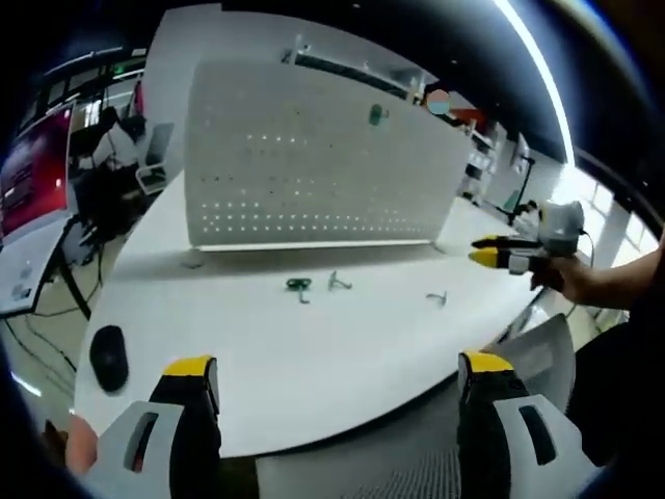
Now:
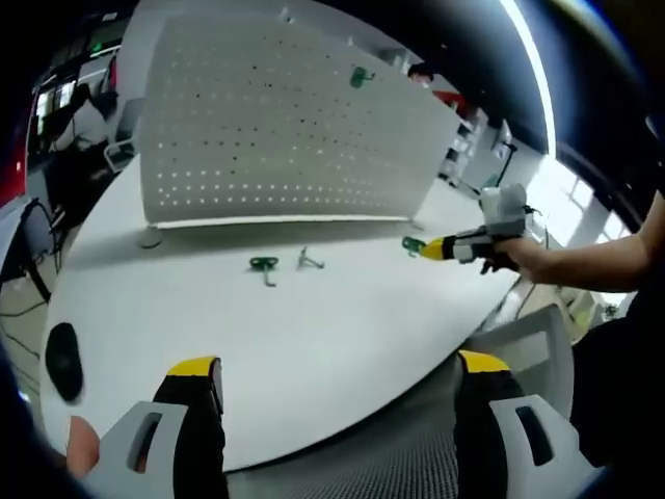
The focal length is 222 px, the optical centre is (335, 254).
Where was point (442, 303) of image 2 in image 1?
[460, 318]
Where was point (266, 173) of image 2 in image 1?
[299, 204]
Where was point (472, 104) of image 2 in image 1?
[490, 118]
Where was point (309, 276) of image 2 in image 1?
[339, 295]
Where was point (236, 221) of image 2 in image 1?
[272, 247]
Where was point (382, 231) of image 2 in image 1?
[407, 254]
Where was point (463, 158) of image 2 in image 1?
[486, 175]
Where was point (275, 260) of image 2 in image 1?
[309, 281]
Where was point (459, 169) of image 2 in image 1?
[483, 187]
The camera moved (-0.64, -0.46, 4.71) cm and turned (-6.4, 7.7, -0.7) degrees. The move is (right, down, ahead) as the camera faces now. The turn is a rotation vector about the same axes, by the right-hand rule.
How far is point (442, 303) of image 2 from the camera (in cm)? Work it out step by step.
Match in image 1: (460, 318)
Lens distortion: too large to triangulate
Depth: about 38.7 cm
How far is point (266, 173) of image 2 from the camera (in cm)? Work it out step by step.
Match in image 1: (299, 204)
Lens distortion: too large to triangulate
Depth: about 35.6 cm
